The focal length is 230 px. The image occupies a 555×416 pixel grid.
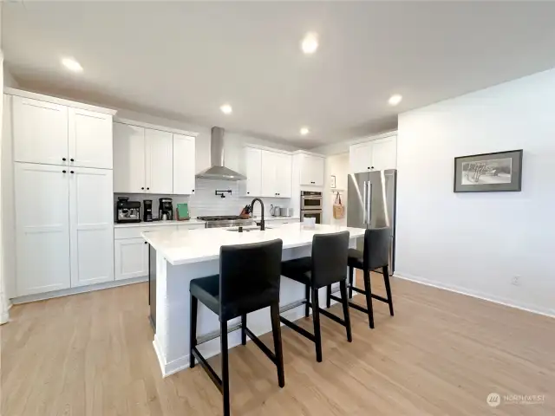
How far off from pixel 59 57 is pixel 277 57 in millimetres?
2196

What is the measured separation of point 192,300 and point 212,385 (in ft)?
1.80

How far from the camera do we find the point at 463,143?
3.16m

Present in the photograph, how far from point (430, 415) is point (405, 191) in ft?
10.1

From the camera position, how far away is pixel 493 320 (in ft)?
8.00

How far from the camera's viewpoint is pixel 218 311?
133 cm

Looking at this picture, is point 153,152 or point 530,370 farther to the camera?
point 153,152

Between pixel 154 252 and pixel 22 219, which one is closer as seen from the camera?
pixel 154 252

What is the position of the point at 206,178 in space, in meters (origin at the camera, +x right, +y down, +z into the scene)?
(-1.37, -0.58, 4.56)

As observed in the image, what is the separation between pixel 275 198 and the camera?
5680 millimetres

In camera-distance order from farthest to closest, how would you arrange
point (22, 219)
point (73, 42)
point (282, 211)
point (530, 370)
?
point (282, 211), point (22, 219), point (73, 42), point (530, 370)

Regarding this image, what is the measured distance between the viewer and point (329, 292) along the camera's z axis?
2631 mm

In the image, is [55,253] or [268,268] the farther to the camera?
[55,253]

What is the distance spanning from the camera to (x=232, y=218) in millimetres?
4418

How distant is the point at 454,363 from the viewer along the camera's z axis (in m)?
1.77

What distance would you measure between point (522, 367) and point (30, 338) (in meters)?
3.91

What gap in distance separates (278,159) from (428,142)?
2888 millimetres

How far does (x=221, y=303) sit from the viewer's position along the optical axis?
1.30m

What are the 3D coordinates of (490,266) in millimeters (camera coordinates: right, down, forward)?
(2674, 735, 2951)

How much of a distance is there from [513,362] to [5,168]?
195 inches

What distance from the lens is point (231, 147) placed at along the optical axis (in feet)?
16.3

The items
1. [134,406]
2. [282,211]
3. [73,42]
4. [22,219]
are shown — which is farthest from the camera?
[282,211]

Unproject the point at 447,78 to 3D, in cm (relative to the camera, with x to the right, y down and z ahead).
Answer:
(197, -150, 272)
